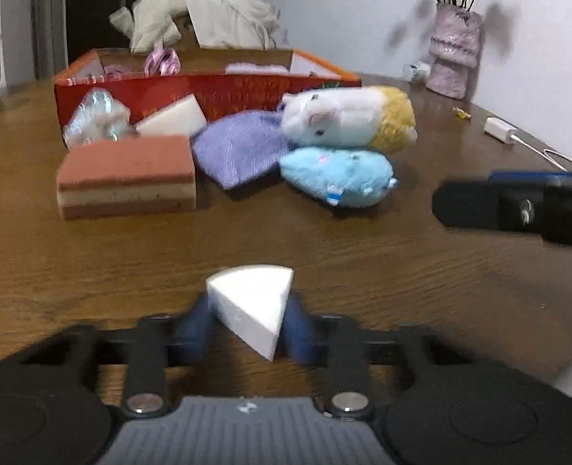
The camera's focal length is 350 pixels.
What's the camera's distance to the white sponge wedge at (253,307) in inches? 5.8 inches, roughly.
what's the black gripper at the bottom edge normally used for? grasping and holding objects
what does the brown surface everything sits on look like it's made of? wood, or a wood-look finish
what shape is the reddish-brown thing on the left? It's a rectangular block.
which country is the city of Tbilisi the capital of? Tbilisi is the capital of Georgia.
